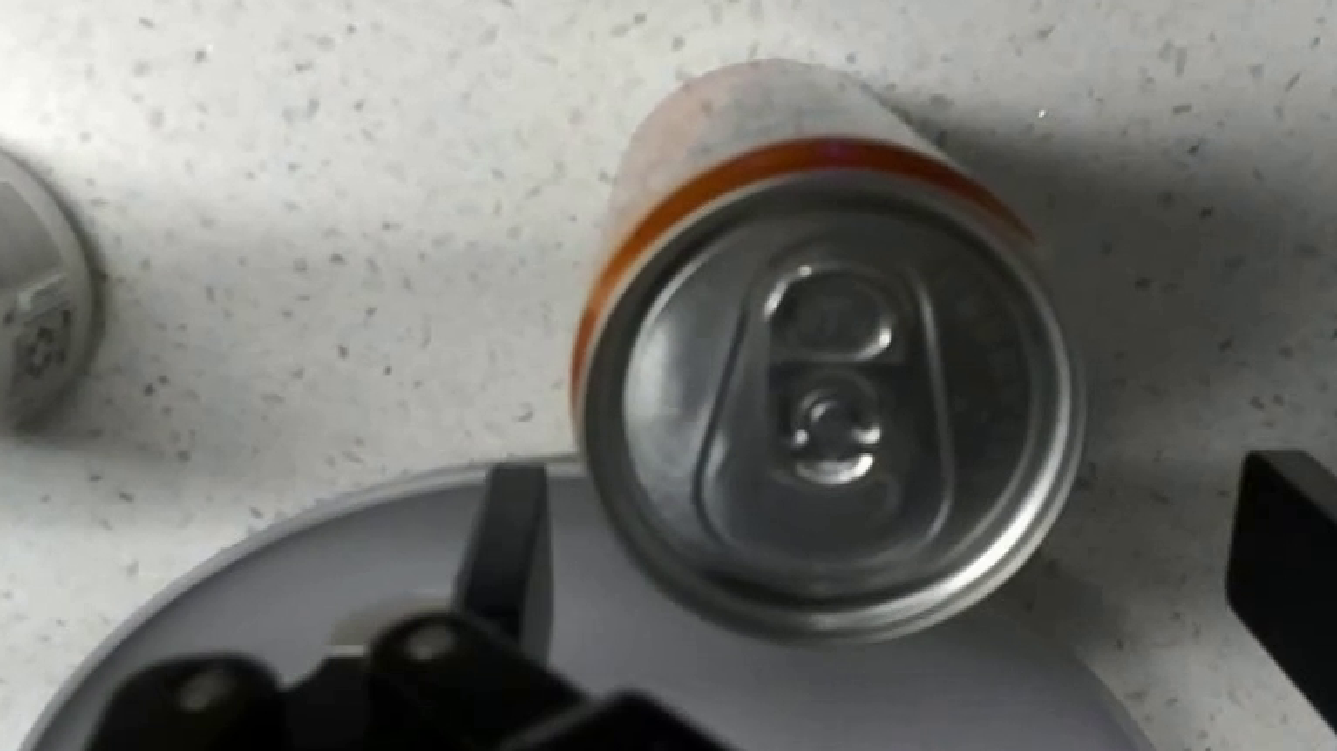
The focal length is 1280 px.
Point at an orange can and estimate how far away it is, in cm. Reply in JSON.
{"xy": [823, 359], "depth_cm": 13.6}
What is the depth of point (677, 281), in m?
0.135
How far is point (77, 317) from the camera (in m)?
0.231
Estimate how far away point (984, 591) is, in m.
0.141
